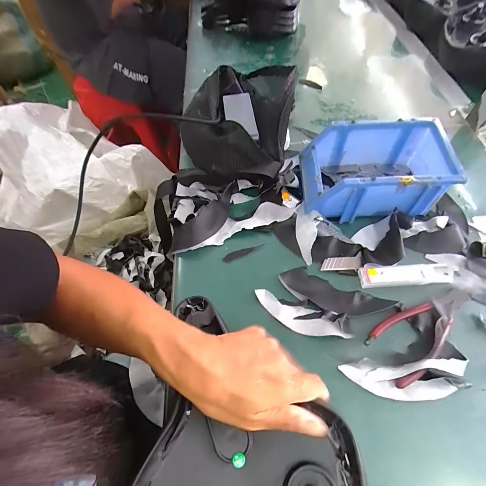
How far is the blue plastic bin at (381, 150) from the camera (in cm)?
36.7
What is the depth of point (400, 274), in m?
0.325
